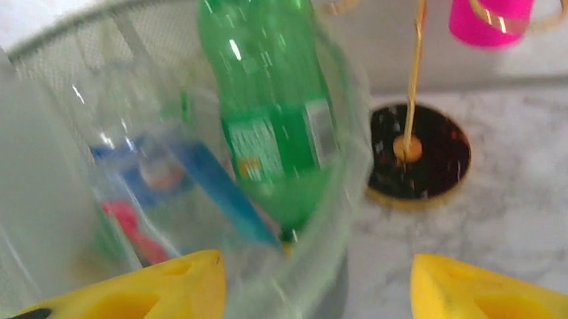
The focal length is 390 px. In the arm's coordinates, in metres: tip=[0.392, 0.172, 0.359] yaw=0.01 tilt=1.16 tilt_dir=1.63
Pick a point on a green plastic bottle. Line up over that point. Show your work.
Green plastic bottle: at (260, 31)
Going straight down, the gripper lands: below the image
Gap right in the image: about -0.030 m
Gap up in the image: about 0.121 m
Image right, in the arm's axes = (cos(yaw), sin(yaw)) = (cos(0.01), sin(0.01)) = (1.000, 0.010)
Image up, in the arm's axes = (-sin(yaw), cos(yaw)) = (-0.010, 1.000)
Move = gap right * image right + gap up * image up = -0.030 * (1.000, 0.010) + 0.121 * (-0.010, 1.000) = (-0.031, 0.121) m
New position = tip + move = (0.392, 0.172) + (-0.031, 0.121) = (0.361, 0.293) m
Length of the move = sqrt((-0.031)^2 + 0.121^2) = 0.125 m
Already lined up (within 0.02 m)? 0.125 >= 0.02, so no
